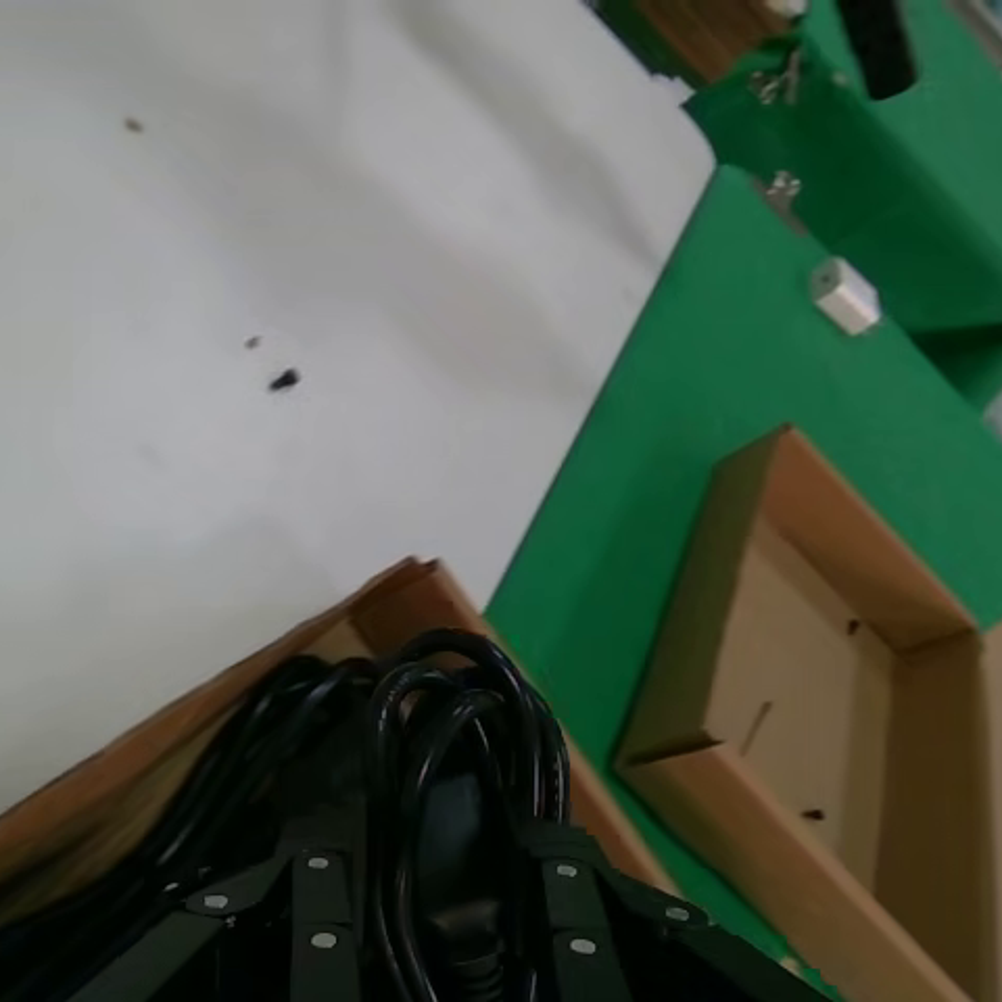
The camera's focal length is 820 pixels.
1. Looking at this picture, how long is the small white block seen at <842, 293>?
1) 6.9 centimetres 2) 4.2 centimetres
1
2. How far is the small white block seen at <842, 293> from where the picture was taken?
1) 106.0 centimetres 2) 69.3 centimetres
2
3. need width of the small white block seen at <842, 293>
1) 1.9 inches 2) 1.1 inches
1
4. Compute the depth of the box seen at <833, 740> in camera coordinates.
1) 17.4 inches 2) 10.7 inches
1
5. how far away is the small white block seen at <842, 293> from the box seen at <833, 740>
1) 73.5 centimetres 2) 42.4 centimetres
2
